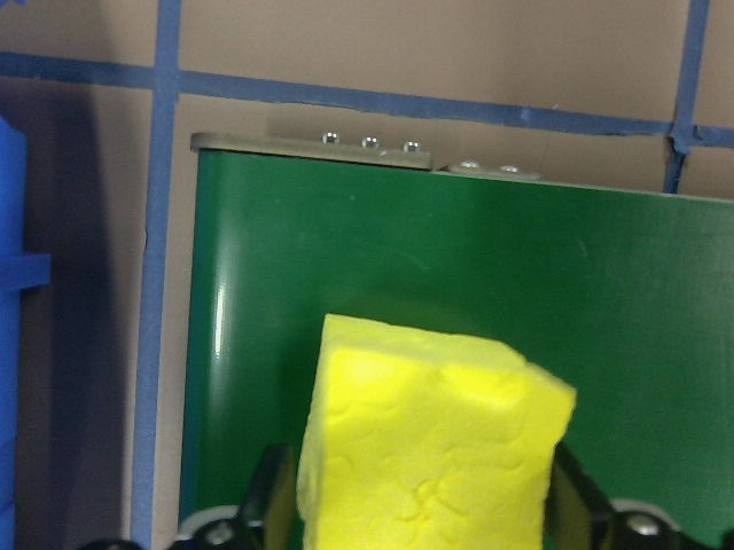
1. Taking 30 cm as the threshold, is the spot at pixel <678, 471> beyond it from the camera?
nope
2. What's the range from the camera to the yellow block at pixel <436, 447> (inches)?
Around 5.1 in.
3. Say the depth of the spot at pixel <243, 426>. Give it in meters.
0.180 m, roughly.
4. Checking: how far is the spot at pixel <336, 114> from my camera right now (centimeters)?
Roughly 24.1 cm.
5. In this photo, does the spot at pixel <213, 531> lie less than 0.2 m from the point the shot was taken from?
yep
